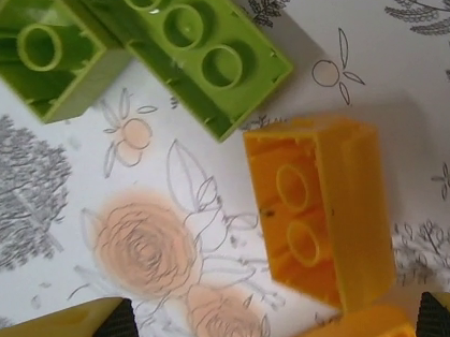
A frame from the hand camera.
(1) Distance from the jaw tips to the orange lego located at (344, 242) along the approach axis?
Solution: 14 mm.
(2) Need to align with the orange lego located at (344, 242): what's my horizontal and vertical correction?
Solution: Right by 17 mm, up by 9 mm.
